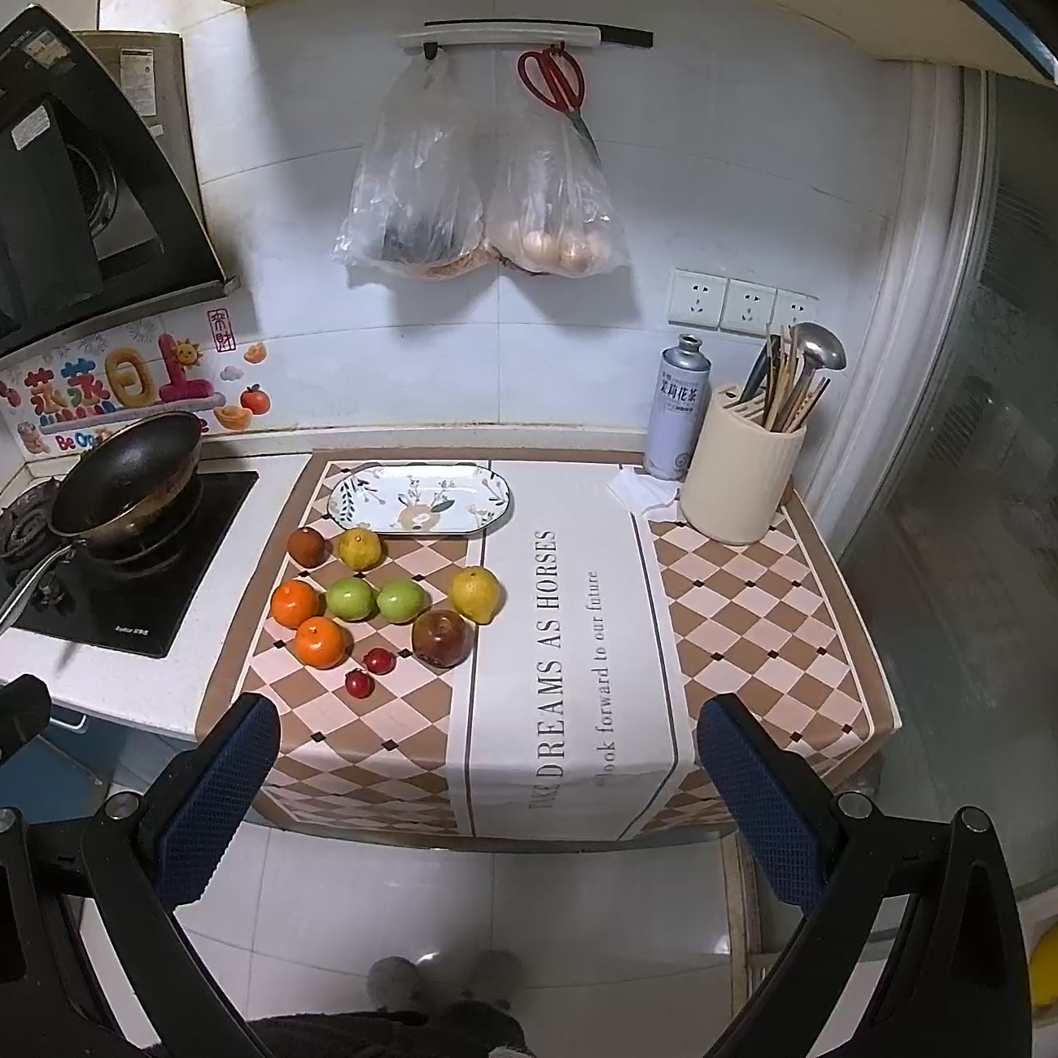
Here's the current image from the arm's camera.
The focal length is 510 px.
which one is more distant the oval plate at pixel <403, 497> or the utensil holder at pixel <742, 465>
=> Looking at the oval plate at pixel <403, 497> and the utensil holder at pixel <742, 465>, the one further back is the oval plate.
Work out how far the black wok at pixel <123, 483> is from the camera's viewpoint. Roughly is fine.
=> From the viewpoint of this photo, the black wok at pixel <123, 483> is 0.73 meters away.
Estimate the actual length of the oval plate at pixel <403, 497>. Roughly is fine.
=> Along its longest axis, the oval plate at pixel <403, 497> measures 0.28 meters.
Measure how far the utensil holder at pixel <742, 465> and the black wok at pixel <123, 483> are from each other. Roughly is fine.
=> The distance separating the utensil holder at pixel <742, 465> and the black wok at pixel <123, 483> is roughly 1.02 meters.
